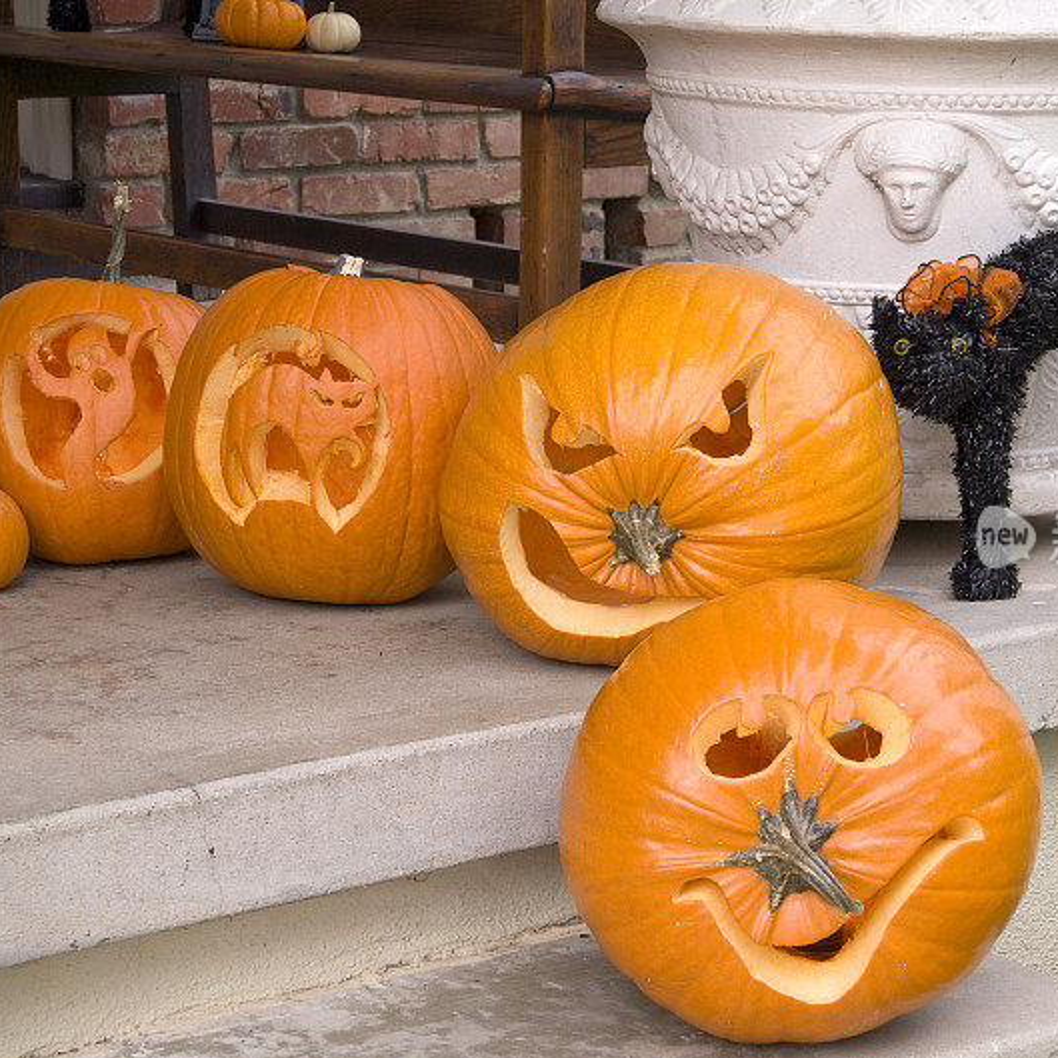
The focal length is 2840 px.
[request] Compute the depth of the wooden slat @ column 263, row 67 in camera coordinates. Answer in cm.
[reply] It's 287.9 cm away.
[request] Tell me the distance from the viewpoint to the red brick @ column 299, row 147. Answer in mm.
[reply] The depth is 3804 mm.
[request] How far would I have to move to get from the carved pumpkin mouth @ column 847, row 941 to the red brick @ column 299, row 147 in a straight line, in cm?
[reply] I get 213.4 cm.
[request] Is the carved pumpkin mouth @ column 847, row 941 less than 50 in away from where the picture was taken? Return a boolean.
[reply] False
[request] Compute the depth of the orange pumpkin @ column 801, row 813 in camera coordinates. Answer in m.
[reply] Depth: 1.858 m.
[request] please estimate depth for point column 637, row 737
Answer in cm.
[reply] Maybe 191.0 cm.
